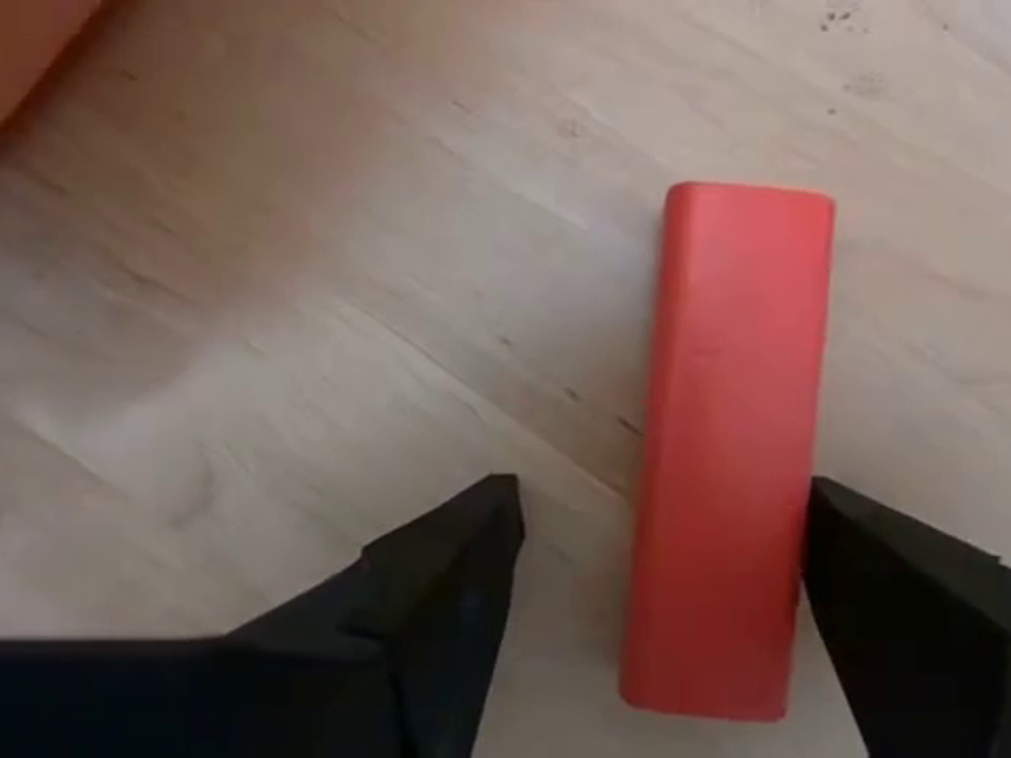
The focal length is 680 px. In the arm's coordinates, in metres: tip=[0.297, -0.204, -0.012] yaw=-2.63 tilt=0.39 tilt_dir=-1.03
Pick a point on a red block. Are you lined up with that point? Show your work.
Red block: at (731, 443)
Going straight down, the gripper lands at: (662, 496)
Gap right in the picture ≈ 0.008 m
Gap up in the picture ≈ 0.009 m
Picture right, in the arm's axes = (cos(yaw), sin(yaw)) = (cos(-2.63), sin(-2.63)) = (-0.872, -0.490)
Picture up, in the arm's axes = (-sin(yaw), cos(yaw)) = (0.490, -0.872)
Move = gap right · picture right + gap up · picture up = 0.008 · (-0.872, -0.490) + 0.009 · (0.490, -0.872) = (-0.003, -0.012) m
Goal = tip + move = (0.297, -0.204) + (-0.003, -0.012) = (0.294, -0.216) m
Distance to move = √((-0.003)² + (-0.012)²) = 0.012 m
Lined up (within 0.02 m)? 0.012 < 0.02, so yes
